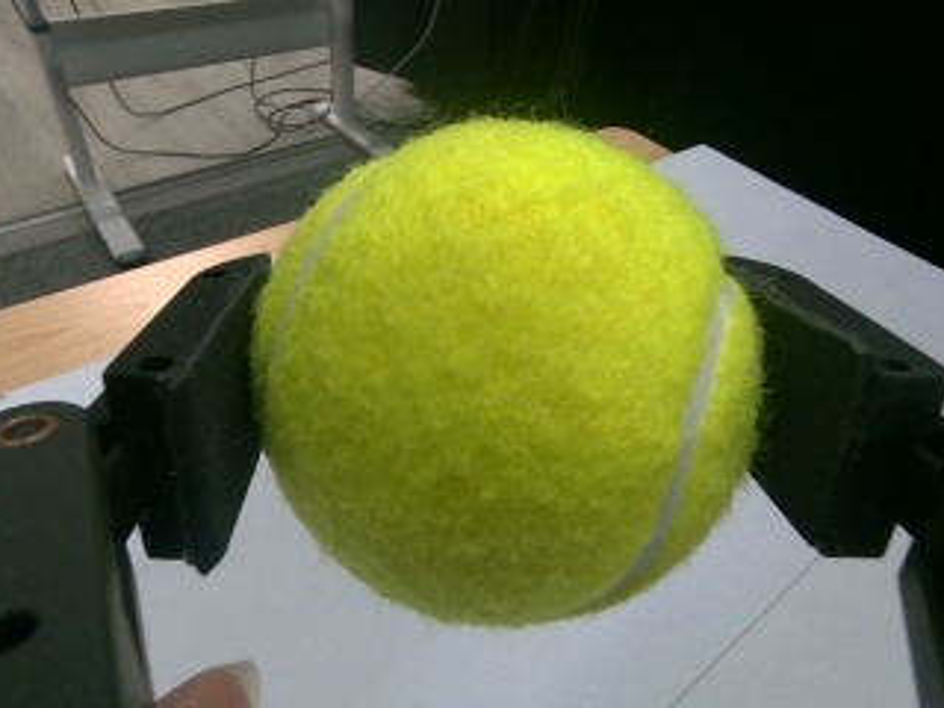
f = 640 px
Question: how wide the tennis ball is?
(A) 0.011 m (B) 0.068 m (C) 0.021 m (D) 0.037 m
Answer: (B)

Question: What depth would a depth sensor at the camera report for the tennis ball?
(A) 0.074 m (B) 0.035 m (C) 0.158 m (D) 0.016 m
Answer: (A)

